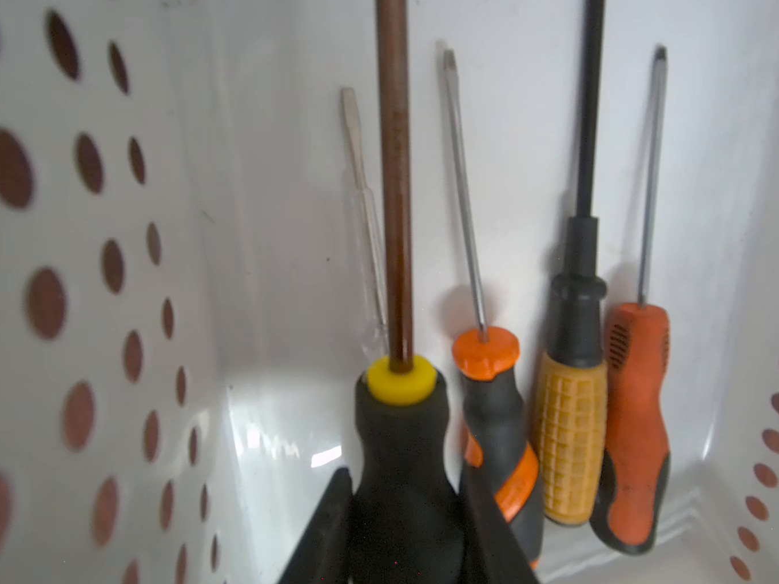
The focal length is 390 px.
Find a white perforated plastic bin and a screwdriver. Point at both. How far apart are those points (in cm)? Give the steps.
White perforated plastic bin: at (46, 39), depth ≈ 5.4 cm
Screwdriver: at (636, 442), depth ≈ 13.6 cm
Gap across the image ≈ 15.9 cm
Depth gap = 13.6 - 5.4 = 8.2 cm
Total distance = sqrt(gap across the image^2 + depth gap^2) = sqrt(15.9^2 + 8.2^2) = 17.9 cm
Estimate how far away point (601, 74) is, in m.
0.120
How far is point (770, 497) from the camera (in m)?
0.156
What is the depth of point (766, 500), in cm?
15.8
